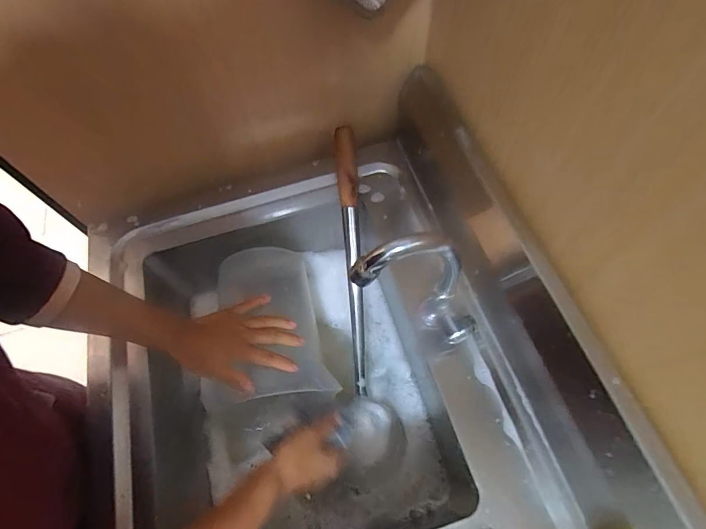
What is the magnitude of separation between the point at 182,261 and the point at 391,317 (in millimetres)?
326

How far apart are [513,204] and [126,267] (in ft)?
1.592

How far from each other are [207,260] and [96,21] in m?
0.308

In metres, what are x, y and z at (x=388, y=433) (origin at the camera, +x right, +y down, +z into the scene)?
(0.051, 0.242, 0.562)

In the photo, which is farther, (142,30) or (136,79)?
(136,79)

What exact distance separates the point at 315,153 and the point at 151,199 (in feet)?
0.784

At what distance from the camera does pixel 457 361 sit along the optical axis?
45.9 cm

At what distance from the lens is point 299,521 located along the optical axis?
51.3 centimetres

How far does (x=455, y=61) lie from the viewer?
633 millimetres

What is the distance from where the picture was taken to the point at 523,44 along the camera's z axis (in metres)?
0.545

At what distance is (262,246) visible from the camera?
0.592 m

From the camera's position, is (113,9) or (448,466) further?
(448,466)

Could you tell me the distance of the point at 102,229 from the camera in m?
0.551

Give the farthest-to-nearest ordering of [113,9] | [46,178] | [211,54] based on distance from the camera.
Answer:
[46,178], [211,54], [113,9]

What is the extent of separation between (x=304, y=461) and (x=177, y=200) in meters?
0.385

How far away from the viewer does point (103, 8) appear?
0.377 m

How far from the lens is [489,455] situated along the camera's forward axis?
1.324ft

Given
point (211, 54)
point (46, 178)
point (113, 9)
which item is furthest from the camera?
point (46, 178)

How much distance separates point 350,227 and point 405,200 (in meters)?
0.084

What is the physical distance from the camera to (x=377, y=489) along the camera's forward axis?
52.6cm

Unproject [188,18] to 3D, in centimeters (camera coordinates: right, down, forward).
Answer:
(-16.8, -25.1, 40.3)

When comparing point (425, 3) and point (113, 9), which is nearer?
point (113, 9)

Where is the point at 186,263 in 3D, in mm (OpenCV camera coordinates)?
(-242, -2, 573)
